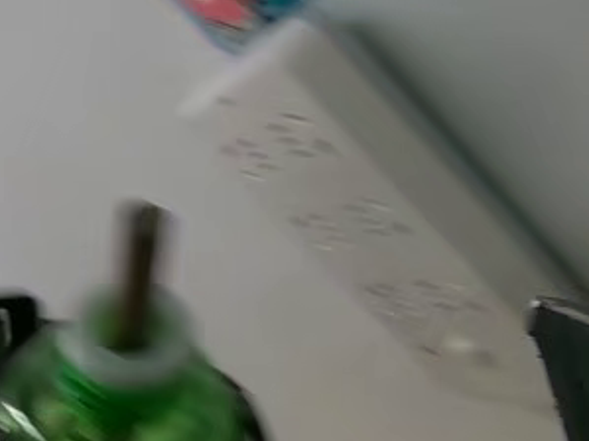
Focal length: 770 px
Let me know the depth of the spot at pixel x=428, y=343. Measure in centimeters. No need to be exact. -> 31 centimeters
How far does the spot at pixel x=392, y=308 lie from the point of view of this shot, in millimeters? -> 309 millimeters
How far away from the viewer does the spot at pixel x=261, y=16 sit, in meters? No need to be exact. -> 0.28 meters
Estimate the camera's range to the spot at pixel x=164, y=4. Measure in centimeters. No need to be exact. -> 30 centimeters
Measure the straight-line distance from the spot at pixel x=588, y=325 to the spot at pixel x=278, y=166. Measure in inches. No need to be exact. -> 8 inches
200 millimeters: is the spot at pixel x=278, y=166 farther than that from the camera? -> Yes
